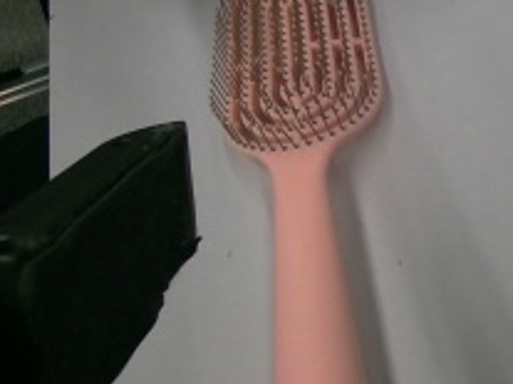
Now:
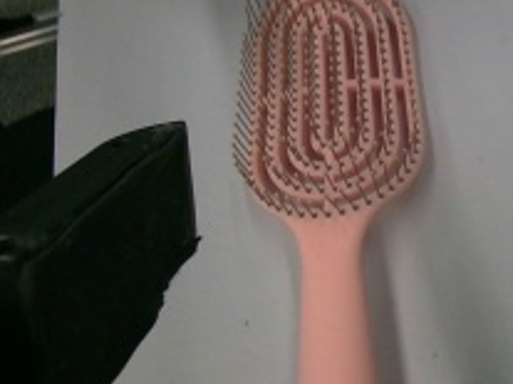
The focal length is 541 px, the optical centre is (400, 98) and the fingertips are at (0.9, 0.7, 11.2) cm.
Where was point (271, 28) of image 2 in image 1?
[242, 6]
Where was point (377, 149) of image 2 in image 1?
[339, 94]
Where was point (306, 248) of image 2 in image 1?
[278, 178]
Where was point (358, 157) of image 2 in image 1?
[322, 101]
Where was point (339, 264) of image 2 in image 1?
[309, 189]
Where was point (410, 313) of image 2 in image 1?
[376, 229]
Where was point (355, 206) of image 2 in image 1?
[320, 138]
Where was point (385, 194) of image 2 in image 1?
[347, 127]
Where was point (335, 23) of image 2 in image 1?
out of view
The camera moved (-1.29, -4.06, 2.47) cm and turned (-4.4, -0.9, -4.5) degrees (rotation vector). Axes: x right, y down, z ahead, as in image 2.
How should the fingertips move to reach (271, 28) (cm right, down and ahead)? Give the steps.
Match in image 1: (242, 6)
Lens distortion: small
Corrected for the turn = (242, 6) rotated by (4.4, 0.9, 4.5) degrees = (258, -49)
Parallax in y = -49 - 28 = -77 px
Pixels from centre = -49 - 98 = -147 px
Depth = (focal length × move down - pixels from centre × move ahead) / parallax = (541 × (-4.06) - (-147) × 2.47) / (-77) = (-2196.46 - (-363.09)) / (-77) = -1833.37 / (-77) = 23.8 cm
Right of the camera = (x - centre x) × depth / focal length = (271 - 400) × 23.8 / 541 = -5.7 cm
Down from the camera = (y - centre y) × depth / focal length = (28 - 98) × 23.8 / 541 = -3.1 cm
From the fingertips = (right, down, depth) - fingertips = (-5.7, -3.1, 23.8) - (0.9, 0.7, 11.2) = (-6.6, -3.8, 12.6) cm
Between the fingers? no
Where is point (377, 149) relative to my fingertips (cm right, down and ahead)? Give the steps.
Match in image 1: (339, 94)
Lens distortion: small
Corrected for the turn = (339, 94) rotated by (4.4, 0.9, 4.5) degrees = (350, 48)
Parallax in y = 48 - 149 = -101 px
Pixels from centre = 48 - 98 = -50 px
Depth = (focal length × move down - pixels from centre × move ahead) / parallax = (541 × (-4.06) - (-50) × 2.47) / (-101) = (-2196.46 - (-123.5)) / (-101) = -2072.96 / (-101) = 20.5 cm
Right of the camera = (x - centre x) × depth / focal length = (377 - 400) × 20.5 / 541 = -0.9 cm
Down from the camera = (y - centre y) × depth / focal length = (149 - 98) × 20.5 / 541 = 1.9 cm
From the fingertips = (right, down, depth) - fingertips = (-0.9, 1.9, 20.5) - (0.9, 0.7, 11.2) = (-1.8, 1.2, 9.3) cm
Between the fingers? no
